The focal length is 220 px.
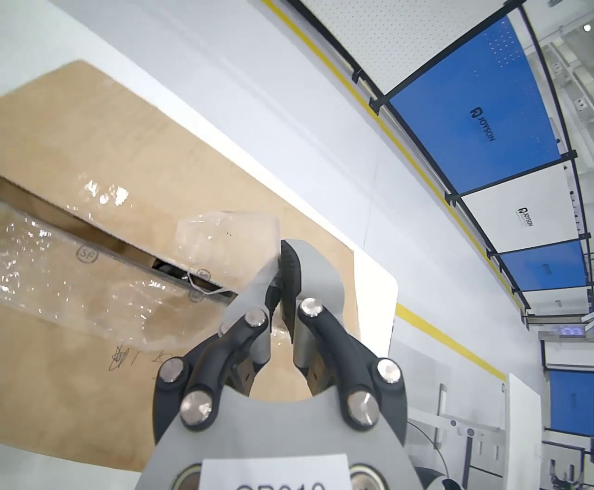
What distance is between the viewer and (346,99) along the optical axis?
1813 millimetres

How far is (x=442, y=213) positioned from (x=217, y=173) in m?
2.923

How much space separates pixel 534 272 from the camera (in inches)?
124.44

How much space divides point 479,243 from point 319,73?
3067mm

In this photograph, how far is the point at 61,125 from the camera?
0.141 metres

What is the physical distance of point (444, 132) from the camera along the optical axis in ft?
6.729

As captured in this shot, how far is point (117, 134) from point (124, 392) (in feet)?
0.593

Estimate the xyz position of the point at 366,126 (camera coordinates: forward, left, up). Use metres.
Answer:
(1.913, -0.657, 1.003)

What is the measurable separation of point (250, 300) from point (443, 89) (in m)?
2.471

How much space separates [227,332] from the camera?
0.268 feet

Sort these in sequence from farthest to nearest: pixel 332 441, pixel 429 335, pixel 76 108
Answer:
pixel 429 335 → pixel 76 108 → pixel 332 441

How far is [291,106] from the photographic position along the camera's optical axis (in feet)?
4.582

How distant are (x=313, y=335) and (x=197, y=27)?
1.617m

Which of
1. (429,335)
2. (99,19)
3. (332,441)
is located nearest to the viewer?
(332,441)

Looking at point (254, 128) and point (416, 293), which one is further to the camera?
point (416, 293)

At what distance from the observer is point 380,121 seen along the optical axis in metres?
2.080

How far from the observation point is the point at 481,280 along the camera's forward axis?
2.802 metres

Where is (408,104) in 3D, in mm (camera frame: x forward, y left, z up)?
(1962, -1067, 1249)

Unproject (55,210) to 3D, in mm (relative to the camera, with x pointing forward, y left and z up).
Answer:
(133, 148, 20)

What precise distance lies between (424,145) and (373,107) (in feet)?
2.238

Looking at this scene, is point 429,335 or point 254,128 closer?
point 254,128

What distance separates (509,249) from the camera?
9.859 feet

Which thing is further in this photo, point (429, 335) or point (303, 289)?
point (429, 335)
